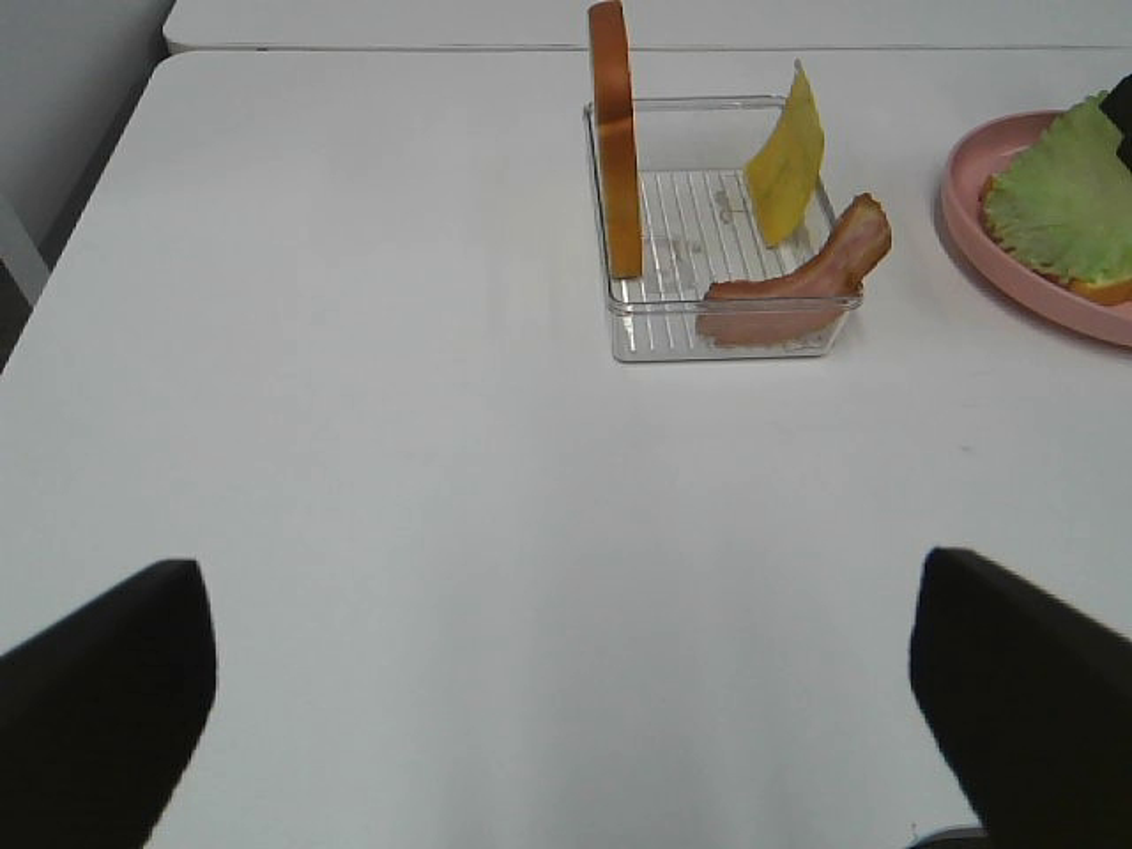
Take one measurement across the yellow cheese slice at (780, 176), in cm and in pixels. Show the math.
Physical size ≈ 8.5 cm
Edge pixels: (759, 229), (813, 95)
Size in the image = √((813 − 759)² + (229 − 95)²) = 144 px
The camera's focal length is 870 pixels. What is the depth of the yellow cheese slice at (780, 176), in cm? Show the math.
Distance from the camera = focal length × physical size / size in the image = 870 × 8.5 / 144 = 51.4 cm
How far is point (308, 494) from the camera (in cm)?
42.4
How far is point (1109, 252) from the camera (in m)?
0.499
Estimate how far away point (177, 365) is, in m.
0.476
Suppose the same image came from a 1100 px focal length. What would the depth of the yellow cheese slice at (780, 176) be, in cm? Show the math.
Distance from the camera = focal length × physical size / size in the image = 1100 × 8.5 / 144 = 64.9 cm
